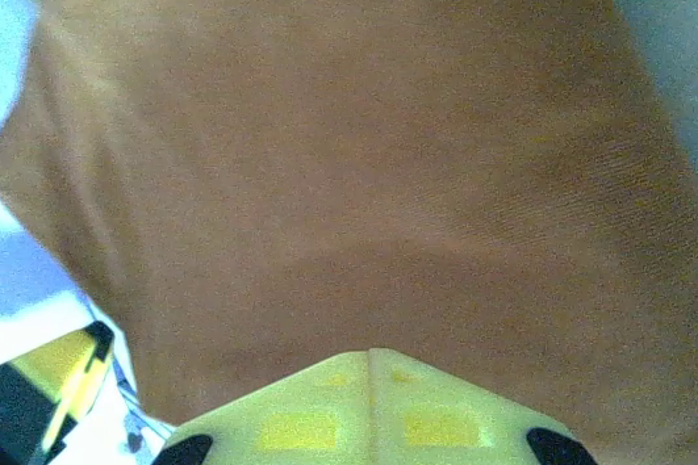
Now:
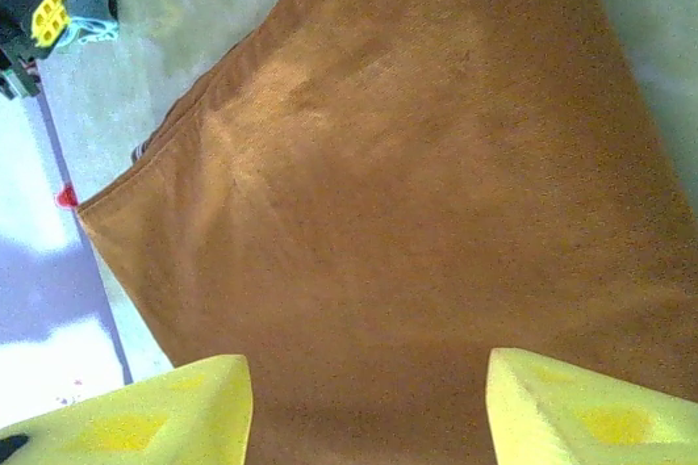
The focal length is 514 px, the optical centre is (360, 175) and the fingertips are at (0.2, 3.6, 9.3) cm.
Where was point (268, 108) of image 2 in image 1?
out of view
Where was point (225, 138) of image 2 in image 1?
[65, 37]
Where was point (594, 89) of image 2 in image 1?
out of view
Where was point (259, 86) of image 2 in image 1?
out of view
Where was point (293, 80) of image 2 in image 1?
out of view
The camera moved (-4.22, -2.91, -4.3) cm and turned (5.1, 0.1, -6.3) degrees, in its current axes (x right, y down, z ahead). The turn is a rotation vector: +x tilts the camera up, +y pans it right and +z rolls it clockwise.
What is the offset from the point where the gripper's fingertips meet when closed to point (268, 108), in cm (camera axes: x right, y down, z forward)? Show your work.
Same point in image 1: out of view, so can't triangulate
Estimated depth ≈ 21.1 cm
Right of the camera = (x − centre x) × depth / focal length = (268 − 360) × 21.1 / 514 = -3.8 cm
Down from the camera = (y − centre y) × depth / focal length = (108 − 175) × 21.1 / 514 = -2.8 cm
From the fingertips = (right, down, depth) − fingertips = (-3.8, -2.8, 21.1) − (0.2, 3.6, 9.3) = (-4.0, -6.4, 11.8) cm
Between the fingers? no
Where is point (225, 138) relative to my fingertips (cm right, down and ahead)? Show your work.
Same point in image 1: (65, 37)
Lens distortion: small
Without the rotation = (65, 37) rotated by (-5.1, -0.1, 6.3) degrees = (84, 54)
Parallax in x = 84 − 225 = -141 px
Pixels from centre = 84 − 360 = -276 px
Depth = (focal length × move right − pixels from centre × move ahead) / parallax = (514 × (-4.22) − (-276) × (-4.3)) / (-141) = (-2169.08 − 1186.8) / (-141) = -3355.88 / (-141) = 23.8 cm
Right of the camera = (x − centre x) × depth / focal length = (225 − 360) × 23.8 / 514 = -6.3 cm
Down from the camera = (y − centre y) × depth / focal length = (138 − 175) × 23.8 / 514 = -1.7 cm
From the fingertips = (right, down, depth) − fingertips = (-6.3, -1.7, 23.8) − (0.2, 3.6, 9.3) = (-6.5, -5.3, 14.5) cm
Between the fingers? no
